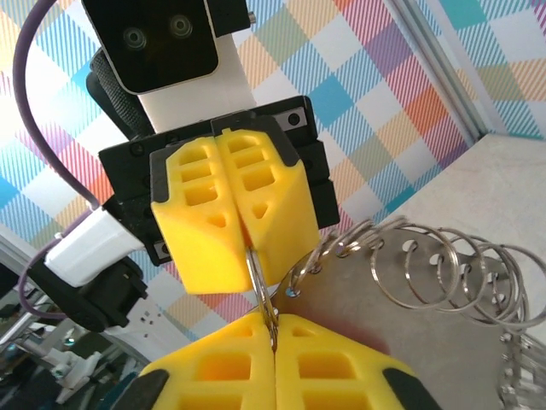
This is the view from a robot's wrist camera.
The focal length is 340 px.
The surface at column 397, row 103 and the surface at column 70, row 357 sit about 1.46 m from each other.
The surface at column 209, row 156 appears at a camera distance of 0.12 m.
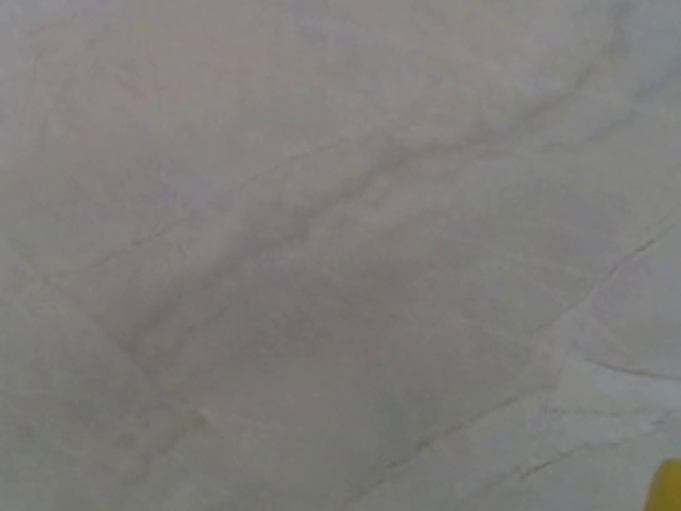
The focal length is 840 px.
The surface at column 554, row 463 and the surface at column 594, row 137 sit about 0.09 m from each other.
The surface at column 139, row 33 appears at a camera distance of 0.23 m.
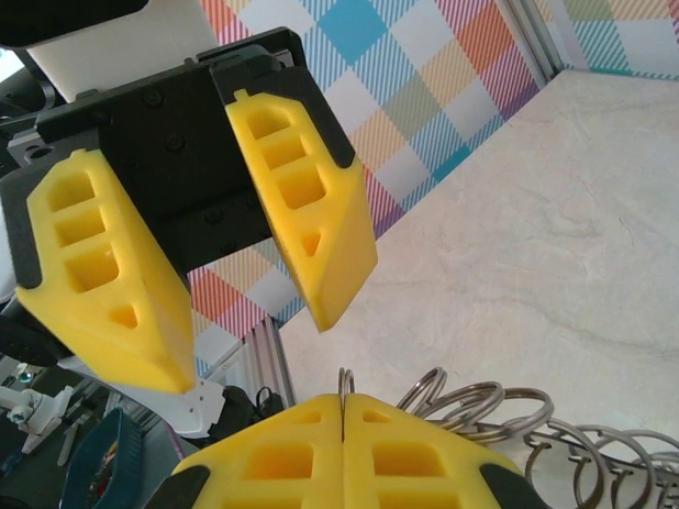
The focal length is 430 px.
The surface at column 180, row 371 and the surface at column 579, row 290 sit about 0.50 m from each other.
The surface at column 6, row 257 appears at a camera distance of 0.31 m.
